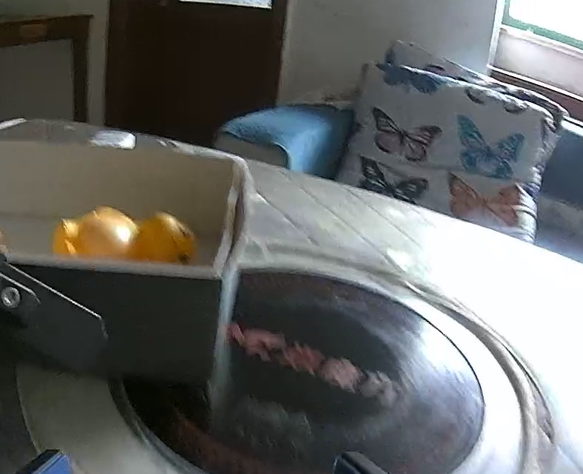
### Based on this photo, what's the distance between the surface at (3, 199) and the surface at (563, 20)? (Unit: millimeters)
2746

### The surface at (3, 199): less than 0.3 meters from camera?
No

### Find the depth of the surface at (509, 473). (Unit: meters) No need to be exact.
0.26

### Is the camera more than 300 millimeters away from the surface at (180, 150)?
Yes

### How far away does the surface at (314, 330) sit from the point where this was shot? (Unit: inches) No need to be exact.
14

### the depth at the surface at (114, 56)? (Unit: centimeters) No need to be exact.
242

